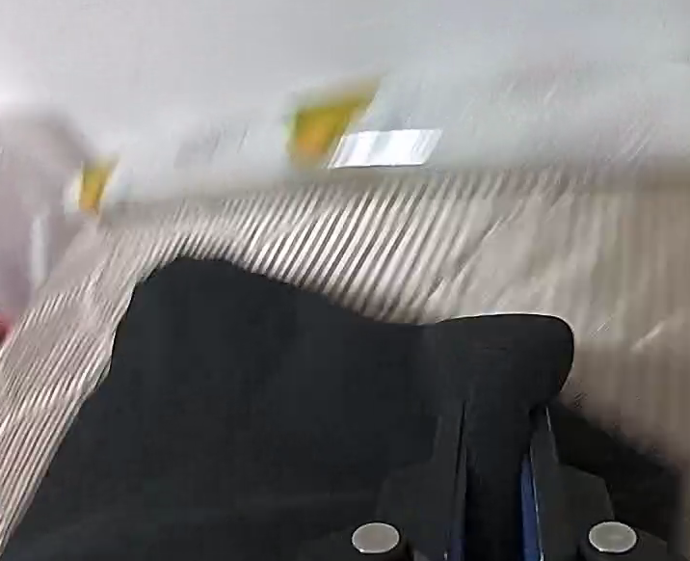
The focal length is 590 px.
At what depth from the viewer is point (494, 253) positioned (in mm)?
275

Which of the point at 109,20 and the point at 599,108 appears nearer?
the point at 599,108

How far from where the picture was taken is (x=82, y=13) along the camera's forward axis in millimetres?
407

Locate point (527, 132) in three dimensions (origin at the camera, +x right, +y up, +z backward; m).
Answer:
(0.091, 0.076, -0.286)

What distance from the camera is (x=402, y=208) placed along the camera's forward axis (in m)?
0.323

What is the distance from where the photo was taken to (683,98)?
0.245 m

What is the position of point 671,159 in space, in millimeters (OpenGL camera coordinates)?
(153, 58, -248)

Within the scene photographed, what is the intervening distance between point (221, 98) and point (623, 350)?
0.332m

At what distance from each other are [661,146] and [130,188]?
0.386 metres

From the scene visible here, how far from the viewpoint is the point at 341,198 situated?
35.6cm

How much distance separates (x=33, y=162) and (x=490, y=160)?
0.456 meters

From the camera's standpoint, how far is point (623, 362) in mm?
209

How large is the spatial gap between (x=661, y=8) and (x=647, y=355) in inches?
7.36

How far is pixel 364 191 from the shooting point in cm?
34.8

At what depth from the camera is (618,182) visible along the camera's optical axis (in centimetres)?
26.0

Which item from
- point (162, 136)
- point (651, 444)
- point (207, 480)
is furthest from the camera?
point (162, 136)

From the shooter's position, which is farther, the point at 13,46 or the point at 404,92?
the point at 13,46

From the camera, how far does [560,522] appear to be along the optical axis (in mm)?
82

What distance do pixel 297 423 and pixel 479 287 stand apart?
0.336ft

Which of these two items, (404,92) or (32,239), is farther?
(32,239)

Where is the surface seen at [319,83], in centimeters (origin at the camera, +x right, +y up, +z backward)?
(-2.1, 12.9, -38.1)

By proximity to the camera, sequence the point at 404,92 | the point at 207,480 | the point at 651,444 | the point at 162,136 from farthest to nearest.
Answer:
1. the point at 162,136
2. the point at 404,92
3. the point at 207,480
4. the point at 651,444

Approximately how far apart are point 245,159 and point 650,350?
0.276 metres
